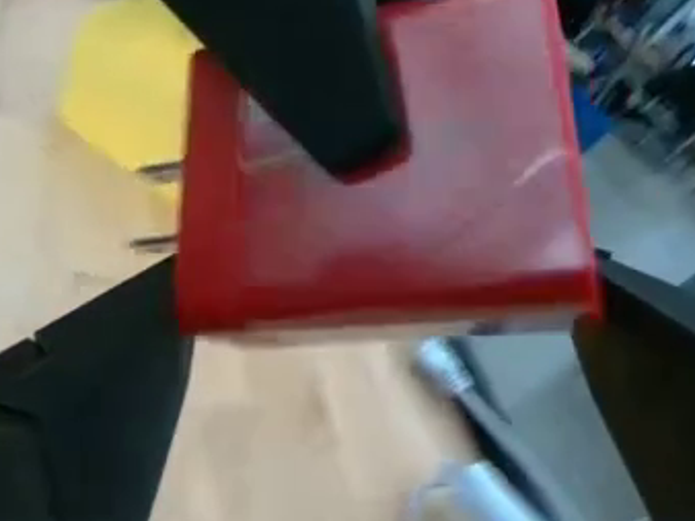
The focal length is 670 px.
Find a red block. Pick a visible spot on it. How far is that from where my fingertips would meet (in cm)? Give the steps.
Where the fingertips would meet: at (378, 279), depth ≈ 10.9 cm
Red block: at (445, 237), depth ≈ 8.5 cm
Ahead = object depth - fingertip depth = 8.5 - 10.9 = -2.4 cm
Right of the fingertips ≈ 0.6 cm
Down from the fingertips ≈ -0.9 cm
Distance = √(ahead² + right² + down²) = √((-2.4)² + 0.6² + (-0.9)²) = 2.6 cm
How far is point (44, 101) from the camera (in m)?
0.380
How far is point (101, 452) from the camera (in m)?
0.071
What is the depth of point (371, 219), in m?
0.087
